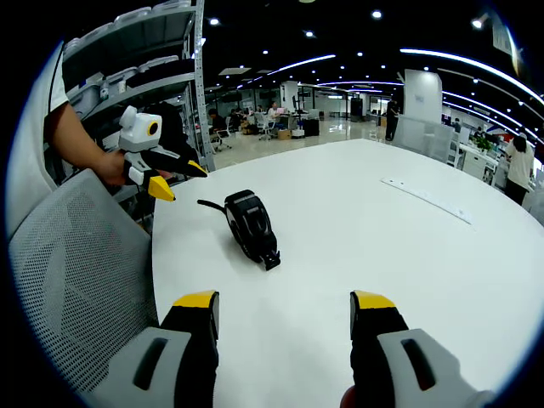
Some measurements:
In the real scene, point (x=307, y=59) and point (x=267, y=300) are separated by 619.6 cm, point to point.
In the real scene, point (x=360, y=206) and point (x=254, y=131) are separated by 545.0 cm, point to point.
In the real scene, point (x=266, y=272) and point (x=266, y=320) are separated by 7.3 cm, point to point.
The distance between the lens and point (x=266, y=272) is 23.5 cm.
From the look of it, point (x=254, y=131) is 517.9 cm from the camera.
Depth-wise, of point (x=307, y=59) and point (x=360, y=206), the nearer is point (x=360, y=206).
In the comparison between point (x=260, y=274) and point (x=267, y=300), the closer to the camera is point (x=267, y=300).
